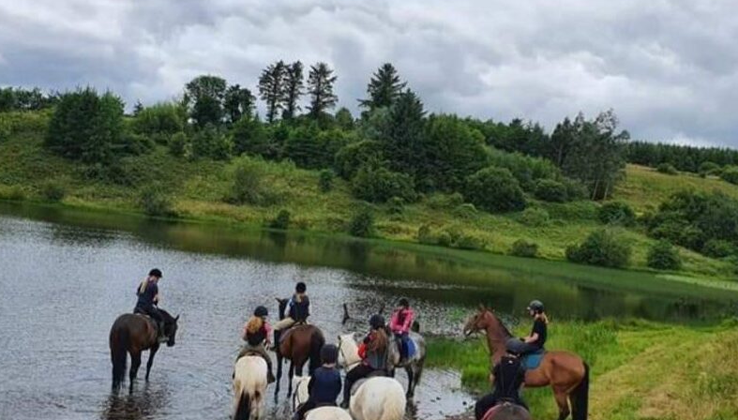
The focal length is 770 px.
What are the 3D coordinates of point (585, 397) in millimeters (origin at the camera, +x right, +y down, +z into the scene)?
(5100, 4407, 17798)

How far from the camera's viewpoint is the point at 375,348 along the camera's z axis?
17.8m

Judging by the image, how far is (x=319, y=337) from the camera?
68.5 ft

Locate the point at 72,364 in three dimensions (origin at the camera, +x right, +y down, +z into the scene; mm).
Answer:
(-8320, 4343, 21997)

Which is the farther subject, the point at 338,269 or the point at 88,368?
the point at 338,269

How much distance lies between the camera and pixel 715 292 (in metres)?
74.2

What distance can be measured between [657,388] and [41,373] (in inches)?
658

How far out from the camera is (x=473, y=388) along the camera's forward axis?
2503 centimetres

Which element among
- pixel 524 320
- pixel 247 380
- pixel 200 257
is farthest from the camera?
pixel 200 257

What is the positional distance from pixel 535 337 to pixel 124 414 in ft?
32.1

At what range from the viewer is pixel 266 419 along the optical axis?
1898 centimetres

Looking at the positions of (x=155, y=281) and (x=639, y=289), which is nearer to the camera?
(x=155, y=281)

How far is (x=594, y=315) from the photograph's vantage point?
157 feet

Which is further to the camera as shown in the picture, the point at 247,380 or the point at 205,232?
the point at 205,232

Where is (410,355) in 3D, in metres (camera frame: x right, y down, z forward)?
(1.18, 4.14, 21.72)

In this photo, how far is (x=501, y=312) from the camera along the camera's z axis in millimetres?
43654

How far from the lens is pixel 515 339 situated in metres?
16.1

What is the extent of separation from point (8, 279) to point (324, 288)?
16.6m

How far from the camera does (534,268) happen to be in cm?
7686

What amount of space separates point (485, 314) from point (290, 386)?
19.0ft

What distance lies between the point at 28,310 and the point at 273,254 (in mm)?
33272

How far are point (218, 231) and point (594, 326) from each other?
50.6 m

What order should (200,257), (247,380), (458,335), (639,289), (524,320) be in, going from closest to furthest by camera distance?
(247,380), (458,335), (524,320), (200,257), (639,289)
